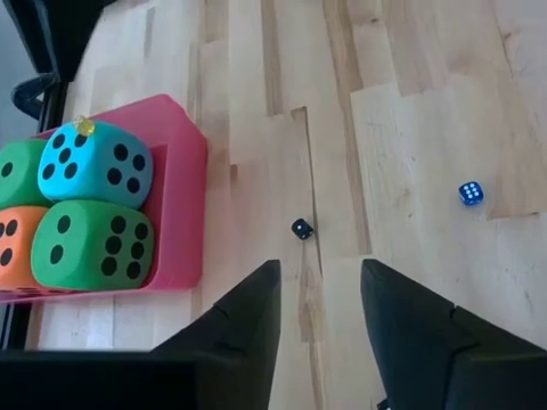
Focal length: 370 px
viewer distance to point (231, 154) (mm): 386
point (283, 52) z-depth (mm): 397
point (75, 244) vs point (207, 124) nearer: point (75, 244)
camera range to point (408, 175) (mm): 301
distance from camera to point (442, 97) (mm): 309
camera depth of point (250, 387) (mm): 62
